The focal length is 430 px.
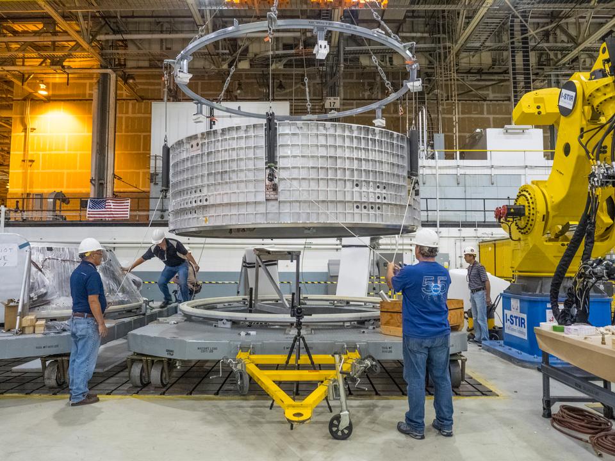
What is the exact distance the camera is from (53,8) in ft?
45.5

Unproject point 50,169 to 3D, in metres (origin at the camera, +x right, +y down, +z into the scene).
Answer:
(-11.71, -2.79, 19.84)

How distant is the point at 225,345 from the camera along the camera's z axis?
475cm

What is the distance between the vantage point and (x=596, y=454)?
355 cm

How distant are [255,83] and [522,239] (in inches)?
658

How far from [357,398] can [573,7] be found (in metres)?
15.1

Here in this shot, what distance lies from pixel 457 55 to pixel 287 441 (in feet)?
59.6

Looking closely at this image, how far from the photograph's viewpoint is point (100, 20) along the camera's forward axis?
17297 millimetres

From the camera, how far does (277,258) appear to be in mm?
6188

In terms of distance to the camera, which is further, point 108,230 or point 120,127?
point 120,127

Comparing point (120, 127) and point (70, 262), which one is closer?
point (70, 262)

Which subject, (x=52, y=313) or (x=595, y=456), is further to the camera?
(x=52, y=313)

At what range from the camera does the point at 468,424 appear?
4.18 meters

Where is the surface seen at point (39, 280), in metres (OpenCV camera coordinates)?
(-3.64, 0.67, 5.91)

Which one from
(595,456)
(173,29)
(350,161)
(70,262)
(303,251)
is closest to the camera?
(595,456)

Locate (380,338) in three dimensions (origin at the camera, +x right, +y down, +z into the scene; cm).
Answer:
(84, 124, 501)

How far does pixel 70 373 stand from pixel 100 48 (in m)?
16.5

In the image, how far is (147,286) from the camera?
44.2 feet

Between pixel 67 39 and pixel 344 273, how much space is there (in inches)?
565

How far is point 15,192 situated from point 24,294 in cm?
1746

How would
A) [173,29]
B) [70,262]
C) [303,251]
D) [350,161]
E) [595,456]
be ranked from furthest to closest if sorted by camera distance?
1. [173,29]
2. [303,251]
3. [70,262]
4. [350,161]
5. [595,456]

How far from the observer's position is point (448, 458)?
345 centimetres

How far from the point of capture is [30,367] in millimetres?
6105
